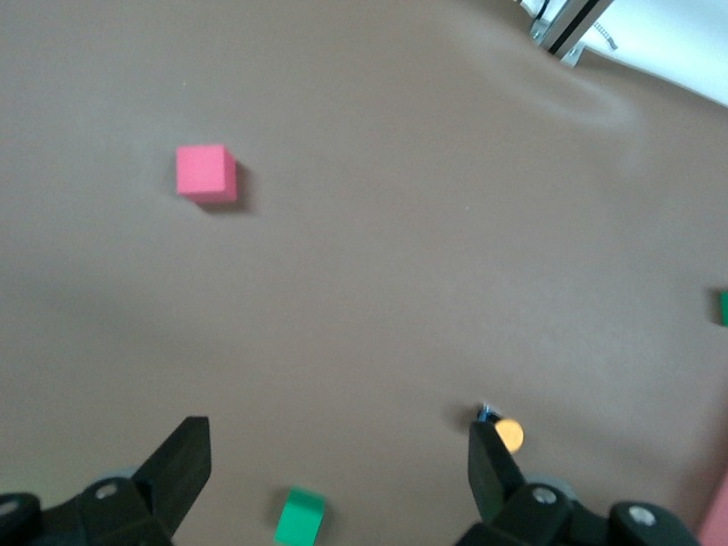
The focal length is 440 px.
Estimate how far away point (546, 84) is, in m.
0.63
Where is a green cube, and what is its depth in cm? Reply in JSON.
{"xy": [302, 516], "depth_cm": 54.1}
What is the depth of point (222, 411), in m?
0.59
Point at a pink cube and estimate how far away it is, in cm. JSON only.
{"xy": [206, 167], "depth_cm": 54.9}
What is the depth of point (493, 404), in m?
0.61
